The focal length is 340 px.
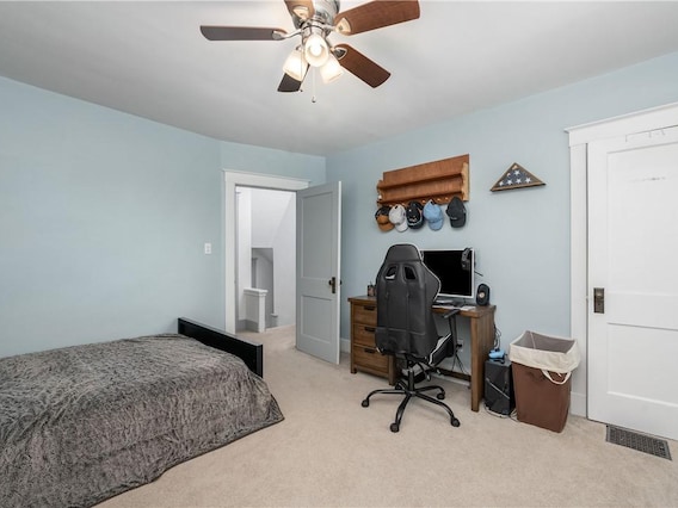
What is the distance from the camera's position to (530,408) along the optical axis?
2.30 meters

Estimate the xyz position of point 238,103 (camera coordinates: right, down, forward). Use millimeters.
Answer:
(-824, -1239, 2792)

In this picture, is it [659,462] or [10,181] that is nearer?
[659,462]

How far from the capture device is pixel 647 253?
7.05ft

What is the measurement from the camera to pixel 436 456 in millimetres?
1983

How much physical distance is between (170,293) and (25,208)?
4.10 ft

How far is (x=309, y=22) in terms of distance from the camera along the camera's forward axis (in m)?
1.57

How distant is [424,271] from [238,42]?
1851 millimetres

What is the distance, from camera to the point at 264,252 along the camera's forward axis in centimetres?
664

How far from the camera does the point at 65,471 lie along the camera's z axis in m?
1.64

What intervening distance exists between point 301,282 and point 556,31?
3.28 metres

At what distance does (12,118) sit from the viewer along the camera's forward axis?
2.53 meters

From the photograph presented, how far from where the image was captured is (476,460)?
6.33 ft

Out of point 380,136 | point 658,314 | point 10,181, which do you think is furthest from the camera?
point 380,136

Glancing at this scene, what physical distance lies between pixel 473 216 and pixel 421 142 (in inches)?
37.3

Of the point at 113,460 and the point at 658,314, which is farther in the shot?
the point at 658,314

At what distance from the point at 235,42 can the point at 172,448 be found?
2.40m

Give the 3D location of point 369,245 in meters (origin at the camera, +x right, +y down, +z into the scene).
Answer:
(0.36, -0.10, 3.88)

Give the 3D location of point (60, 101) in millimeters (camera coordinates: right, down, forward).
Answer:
(-2182, -1193, 2709)

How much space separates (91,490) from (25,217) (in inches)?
79.6

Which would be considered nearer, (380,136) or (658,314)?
(658,314)

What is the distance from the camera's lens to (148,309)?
10.4 ft

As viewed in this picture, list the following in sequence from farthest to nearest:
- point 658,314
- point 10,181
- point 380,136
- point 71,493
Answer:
point 380,136 > point 10,181 > point 658,314 > point 71,493
